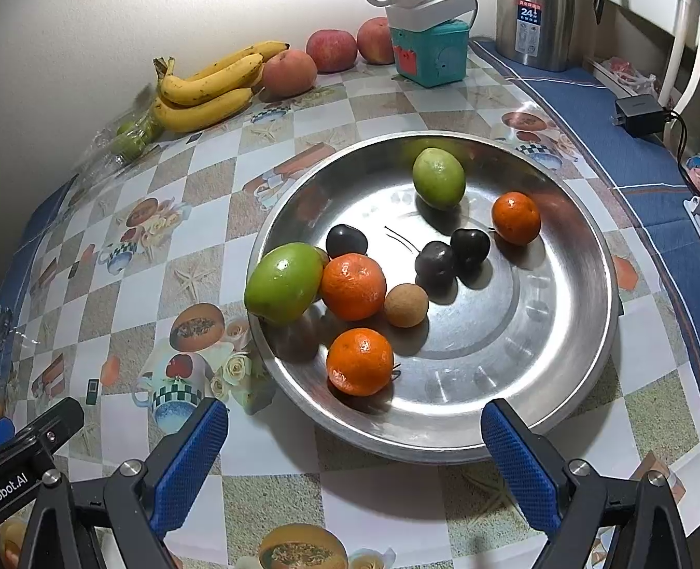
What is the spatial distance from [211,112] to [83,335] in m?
0.325

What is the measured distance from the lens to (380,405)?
17.0cm

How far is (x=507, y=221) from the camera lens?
190 mm

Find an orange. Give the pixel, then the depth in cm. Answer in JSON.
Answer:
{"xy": [354, 288], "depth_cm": 17.7}

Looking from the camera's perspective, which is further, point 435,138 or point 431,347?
point 435,138

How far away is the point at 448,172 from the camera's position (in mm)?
208

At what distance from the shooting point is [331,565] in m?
0.124

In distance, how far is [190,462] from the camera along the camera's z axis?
0.238 feet

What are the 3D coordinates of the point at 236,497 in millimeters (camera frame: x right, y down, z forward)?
(-72, 130, 156)

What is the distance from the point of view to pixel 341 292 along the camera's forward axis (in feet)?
0.581

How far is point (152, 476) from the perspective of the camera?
0.058 meters

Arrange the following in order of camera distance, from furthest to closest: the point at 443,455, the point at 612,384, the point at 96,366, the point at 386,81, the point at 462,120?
the point at 386,81
the point at 462,120
the point at 96,366
the point at 612,384
the point at 443,455

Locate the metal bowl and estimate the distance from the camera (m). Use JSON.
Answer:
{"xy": [582, 365], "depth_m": 0.136}

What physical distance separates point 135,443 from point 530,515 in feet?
0.845

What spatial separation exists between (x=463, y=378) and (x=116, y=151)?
567mm

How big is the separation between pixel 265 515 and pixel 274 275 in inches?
5.60

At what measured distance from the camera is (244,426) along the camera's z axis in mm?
180

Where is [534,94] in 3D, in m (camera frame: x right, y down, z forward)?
(0.236, -0.253, 0.307)

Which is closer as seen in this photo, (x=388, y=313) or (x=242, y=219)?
(x=388, y=313)
